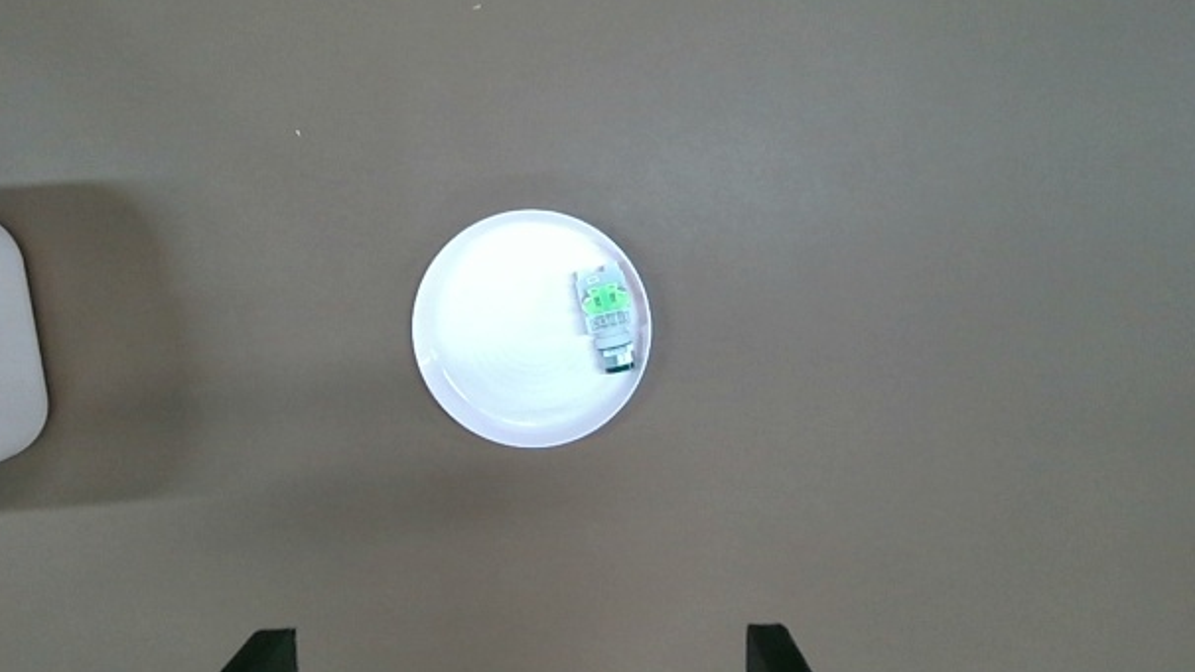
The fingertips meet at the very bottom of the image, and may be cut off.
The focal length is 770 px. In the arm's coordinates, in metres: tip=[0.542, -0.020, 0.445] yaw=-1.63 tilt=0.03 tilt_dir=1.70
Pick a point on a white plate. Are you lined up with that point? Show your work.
White plate: pixel (503, 349)
Spot straight below the gripper: (567, 371)
Gap right in the picture ≈ -0.050 m
Gap up in the picture ≈ 0.017 m
Picture right, in the arm's axes = (cos(yaw), sin(yaw)) = (cos(-1.63), sin(-1.63)) = (-0.059, -0.998)
Picture up, in the arm's axes = (-sin(yaw), cos(yaw)) = (0.998, -0.059)
Move = gap right * picture right + gap up * picture up = -0.050 * (-0.059, -0.998) + 0.017 * (0.998, -0.059) = (0.020, 0.049) m
New position = tip + move = (0.542, -0.020) + (0.020, 0.049) = (0.562, 0.029) m
Length of the move = sqrt(0.020^2 + 0.049^2) = 0.053 m
Lined up (within 0.02 m)? 0.053 >= 0.02, so no
